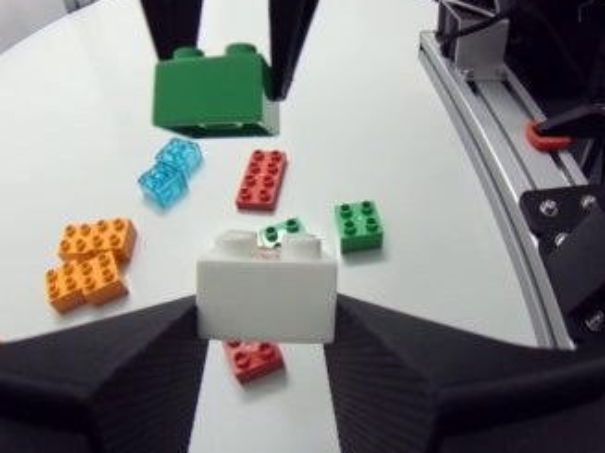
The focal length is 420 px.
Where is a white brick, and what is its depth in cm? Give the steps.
Position in the image: (267, 289)
Edges: (197, 286), (337, 286)
Apparent size = 337 - 197 = 140 px
Physical size ≈ 3.3 cm
Depth = focal length · physical size / apparent size = 420 · 3.3 / 140 = 9.9 cm
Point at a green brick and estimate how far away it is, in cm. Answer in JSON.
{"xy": [217, 89], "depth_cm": 10.8}
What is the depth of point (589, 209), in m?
0.234
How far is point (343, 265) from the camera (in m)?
0.297
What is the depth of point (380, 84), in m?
0.450
